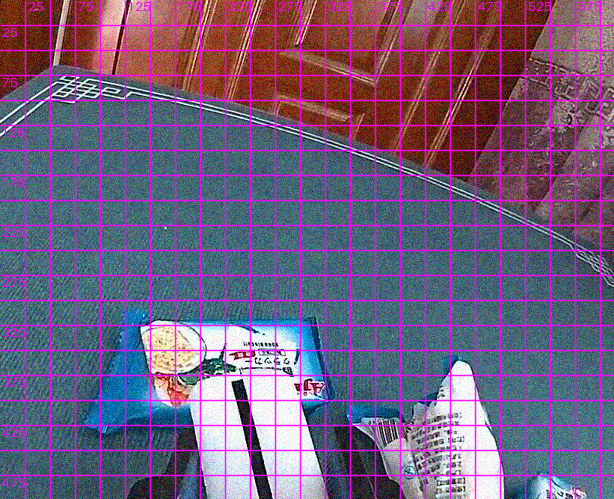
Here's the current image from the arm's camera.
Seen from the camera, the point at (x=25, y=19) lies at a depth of 58.0 cm.
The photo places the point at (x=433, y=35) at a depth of 77.3 cm.
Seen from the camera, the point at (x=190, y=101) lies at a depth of 45.1 cm.
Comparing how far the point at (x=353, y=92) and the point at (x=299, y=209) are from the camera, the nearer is the point at (x=299, y=209).
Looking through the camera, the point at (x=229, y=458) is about 10.6 cm away.
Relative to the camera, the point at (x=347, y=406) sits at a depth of 21.7 cm.
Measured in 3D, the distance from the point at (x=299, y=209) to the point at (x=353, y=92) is 56.1 cm.
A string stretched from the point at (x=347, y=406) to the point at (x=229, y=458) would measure 12.0 cm.
